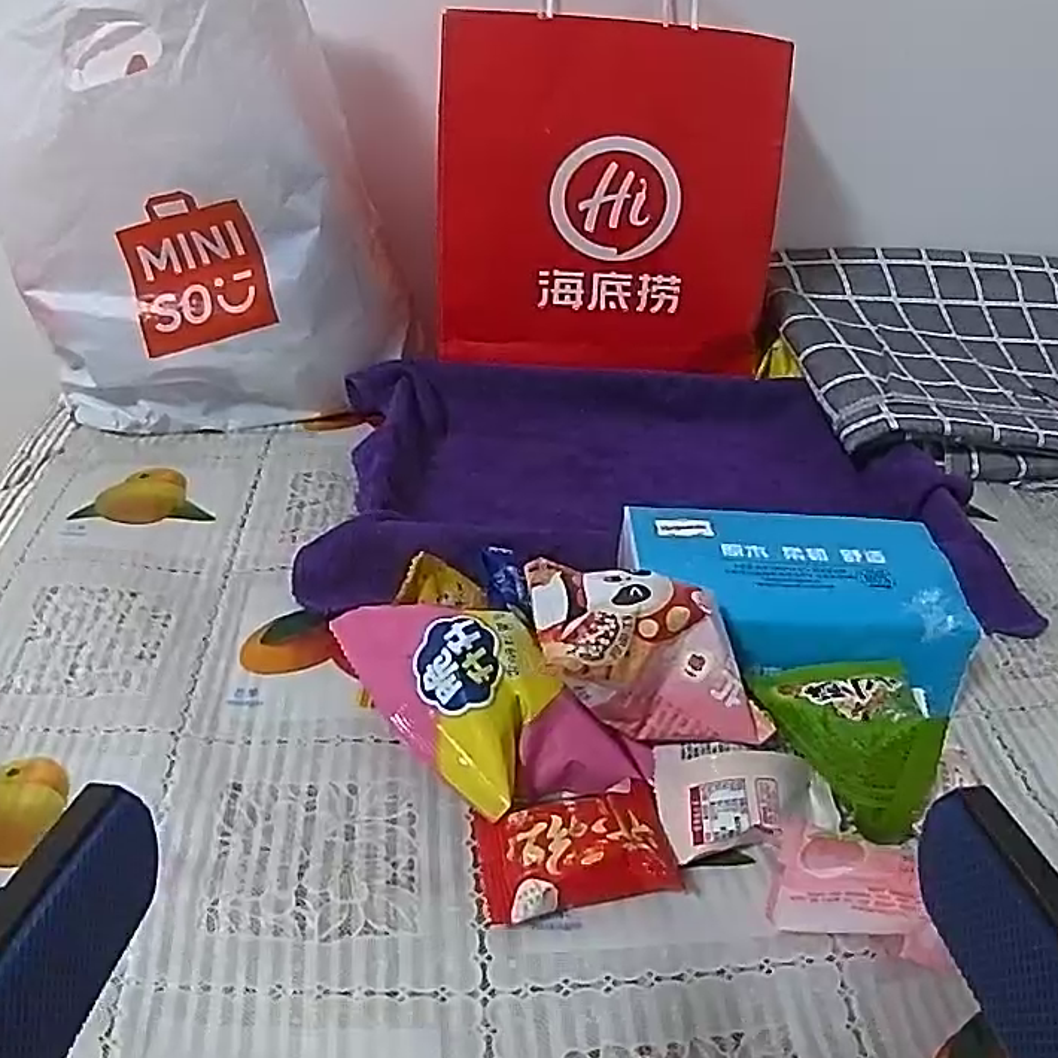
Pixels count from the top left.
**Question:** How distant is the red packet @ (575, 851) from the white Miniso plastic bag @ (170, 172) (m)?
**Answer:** A string stretched from the white Miniso plastic bag @ (170, 172) to the red packet @ (575, 851) would measure 0.43 metres.

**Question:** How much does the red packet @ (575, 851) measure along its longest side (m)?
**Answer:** Lengthwise, the red packet @ (575, 851) comes in at around 0.06 metres.

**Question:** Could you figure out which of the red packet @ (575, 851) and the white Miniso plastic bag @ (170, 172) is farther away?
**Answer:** Looking at the red packet @ (575, 851) and the white Miniso plastic bag @ (170, 172), the one further back is the white Miniso plastic bag.

